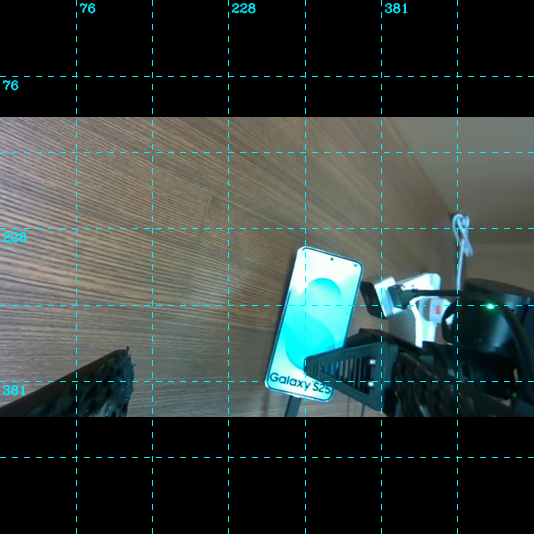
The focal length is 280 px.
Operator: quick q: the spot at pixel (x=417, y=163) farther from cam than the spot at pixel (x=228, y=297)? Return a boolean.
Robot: True
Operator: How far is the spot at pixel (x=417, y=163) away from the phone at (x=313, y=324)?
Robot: 48.2 cm.
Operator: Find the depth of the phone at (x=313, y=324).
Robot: 27.9 cm.
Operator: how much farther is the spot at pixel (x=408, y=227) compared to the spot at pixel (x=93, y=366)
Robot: 46.6 cm.
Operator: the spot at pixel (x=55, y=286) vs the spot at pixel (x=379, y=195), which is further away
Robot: The spot at pixel (x=379, y=195).
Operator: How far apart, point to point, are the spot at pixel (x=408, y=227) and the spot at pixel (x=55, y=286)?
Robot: 56.1 cm.
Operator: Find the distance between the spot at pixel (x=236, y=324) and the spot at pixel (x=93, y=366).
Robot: 17.8 cm.
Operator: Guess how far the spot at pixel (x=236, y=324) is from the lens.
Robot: 25.3 cm.
